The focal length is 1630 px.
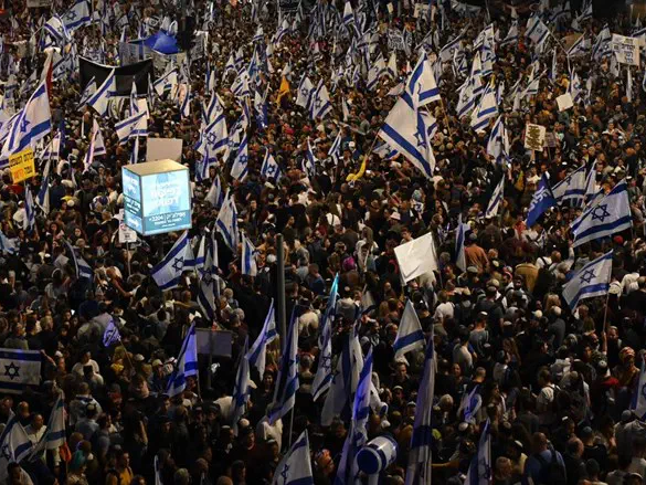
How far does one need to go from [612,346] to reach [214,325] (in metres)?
4.59

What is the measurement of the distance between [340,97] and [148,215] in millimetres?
11884

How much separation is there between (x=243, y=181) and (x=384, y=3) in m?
27.9

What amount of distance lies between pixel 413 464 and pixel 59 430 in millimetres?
3919

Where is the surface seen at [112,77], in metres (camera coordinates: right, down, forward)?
(-4.11, -3.20, 31.69)

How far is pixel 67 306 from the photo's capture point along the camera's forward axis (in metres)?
19.4

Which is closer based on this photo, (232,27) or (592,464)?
(592,464)

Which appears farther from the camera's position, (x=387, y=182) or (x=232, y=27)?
(x=232, y=27)

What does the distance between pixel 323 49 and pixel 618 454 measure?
2798cm

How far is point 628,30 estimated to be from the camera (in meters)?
42.7

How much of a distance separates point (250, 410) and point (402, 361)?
6.17ft

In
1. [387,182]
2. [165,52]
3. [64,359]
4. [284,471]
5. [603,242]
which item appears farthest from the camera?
[165,52]

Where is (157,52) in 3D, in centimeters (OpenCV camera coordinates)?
(-406, -465, 3989)

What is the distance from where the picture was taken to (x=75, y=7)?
41.9 metres

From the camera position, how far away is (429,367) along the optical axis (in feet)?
42.0

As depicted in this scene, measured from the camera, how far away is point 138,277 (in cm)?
2057

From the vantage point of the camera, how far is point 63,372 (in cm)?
1684

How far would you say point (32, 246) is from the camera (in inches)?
895

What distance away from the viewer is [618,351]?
17.3 metres

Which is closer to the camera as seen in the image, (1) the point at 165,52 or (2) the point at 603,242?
(2) the point at 603,242

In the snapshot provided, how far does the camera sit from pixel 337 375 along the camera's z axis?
52.6 feet

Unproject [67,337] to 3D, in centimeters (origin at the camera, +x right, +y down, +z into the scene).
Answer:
(-286, 106, 1823)

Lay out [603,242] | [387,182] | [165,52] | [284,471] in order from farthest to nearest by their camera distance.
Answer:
[165,52] > [387,182] > [603,242] > [284,471]
